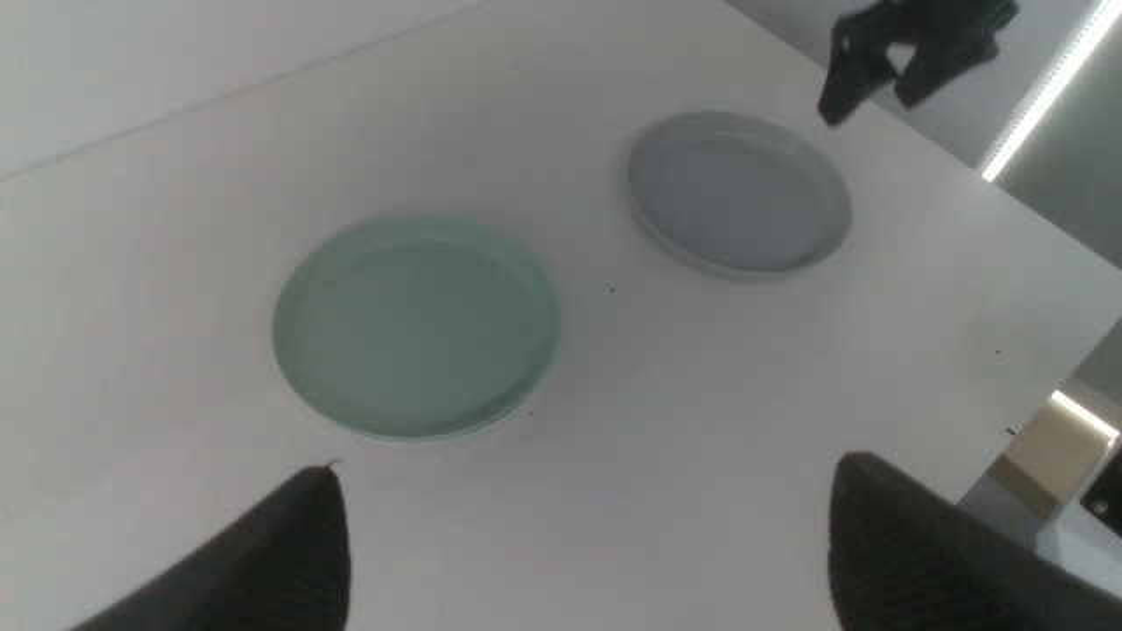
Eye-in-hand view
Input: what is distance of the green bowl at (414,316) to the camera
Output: It's about 21.4 in away.
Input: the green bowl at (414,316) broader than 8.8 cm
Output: yes
